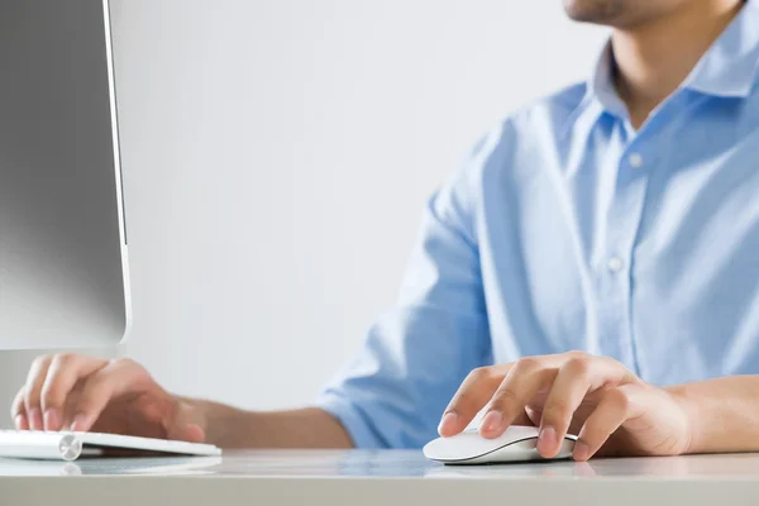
Estimate how far from the lens the white computer mouse is. Give it in centimeters. Reply in plain English.
The depth is 104.9 centimeters.
the depth at the point at (57, 81) (centimeters)? Reply in plain English.
119.9 centimeters from the camera.
the depth at the point at (37, 196) (centimeters)? Reply in plain English.
Estimated at 119.1 centimeters.
